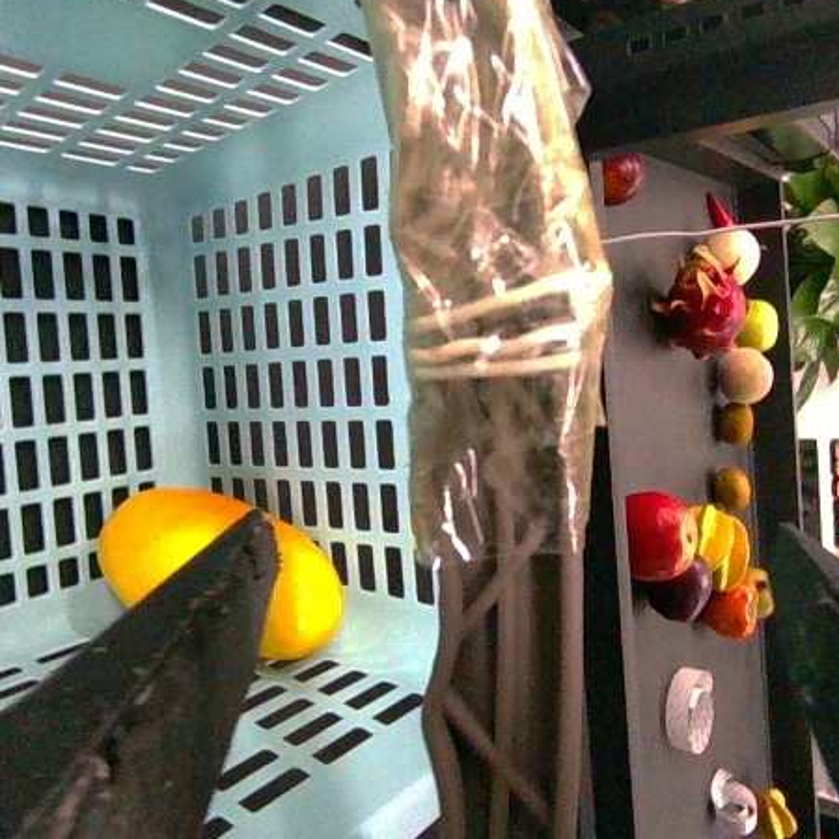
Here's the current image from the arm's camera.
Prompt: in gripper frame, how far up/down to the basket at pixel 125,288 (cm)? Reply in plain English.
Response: The up/down offset of the basket at pixel 125,288 from the tool axis, in the gripper's own frame, is 7.3 cm down.

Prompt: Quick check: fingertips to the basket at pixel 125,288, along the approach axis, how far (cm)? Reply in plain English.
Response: Projected onto the approach axis, the distance from the fingertips to the basket at pixel 125,288 comes to 25.2 cm.

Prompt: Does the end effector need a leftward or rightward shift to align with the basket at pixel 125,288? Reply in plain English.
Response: To line up with the basket at pixel 125,288, the gripper must shift left.

